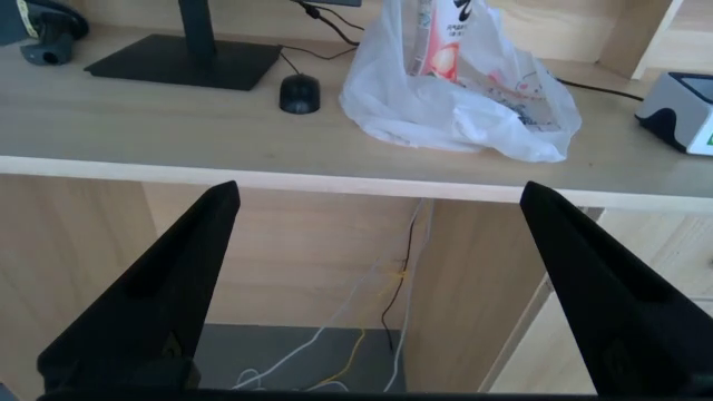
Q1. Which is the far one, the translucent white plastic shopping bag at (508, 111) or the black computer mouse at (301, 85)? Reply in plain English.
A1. When the translucent white plastic shopping bag at (508, 111) and the black computer mouse at (301, 85) are compared by camera distance, the farther is the black computer mouse.

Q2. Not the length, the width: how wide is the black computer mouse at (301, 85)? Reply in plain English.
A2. The breadth of the black computer mouse at (301, 85) is about 4.9 cm.

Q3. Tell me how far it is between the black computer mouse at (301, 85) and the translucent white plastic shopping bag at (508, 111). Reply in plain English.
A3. The direct distance between the black computer mouse at (301, 85) and the translucent white plastic shopping bag at (508, 111) works out to 25.2 cm.

